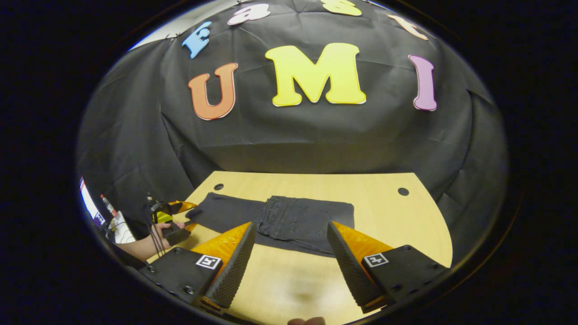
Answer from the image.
The estimated depth of the table at 406,216 from the camera is 35 cm.
The 3D distance between the table at 406,216 and the jeans at 289,220 comes to 41 cm.
The depth of the jeans at 289,220 is 40 cm.
The point at 383,119 appears at a camera distance of 45 cm.
